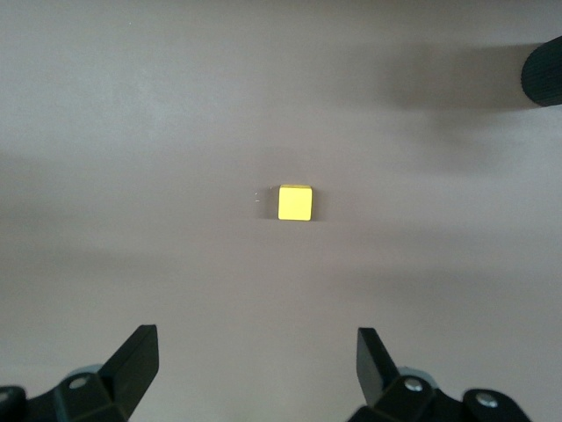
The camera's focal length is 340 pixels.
### Find the block. Give the pixel, then the depth in mm. Write not visible for anything that's not in the picture.
x=296, y=203, 509 millimeters

### Is it the case that the surface at x=178, y=283 lies farther from the camera than the surface at x=390, y=370?
Yes

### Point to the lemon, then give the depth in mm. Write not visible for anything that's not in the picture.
not visible

